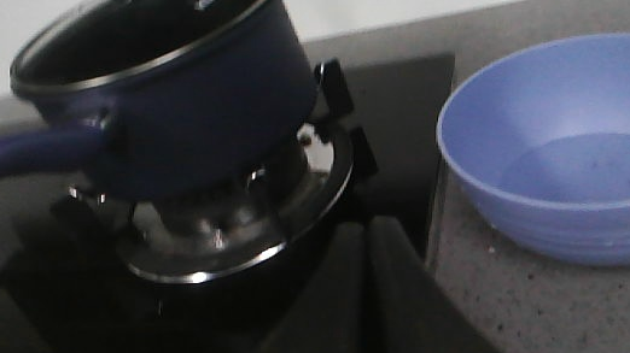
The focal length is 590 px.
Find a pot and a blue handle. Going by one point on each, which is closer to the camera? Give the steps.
Pot: at (164, 86), depth ≈ 30.1 cm
Blue handle: at (62, 148), depth ≈ 27.3 cm
Depths: 27.3 < 30.1
Closer: blue handle
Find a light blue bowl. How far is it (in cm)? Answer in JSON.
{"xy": [601, 148], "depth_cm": 35.0}
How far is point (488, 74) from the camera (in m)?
0.352
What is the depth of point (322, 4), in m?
0.645
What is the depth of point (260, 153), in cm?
34.2
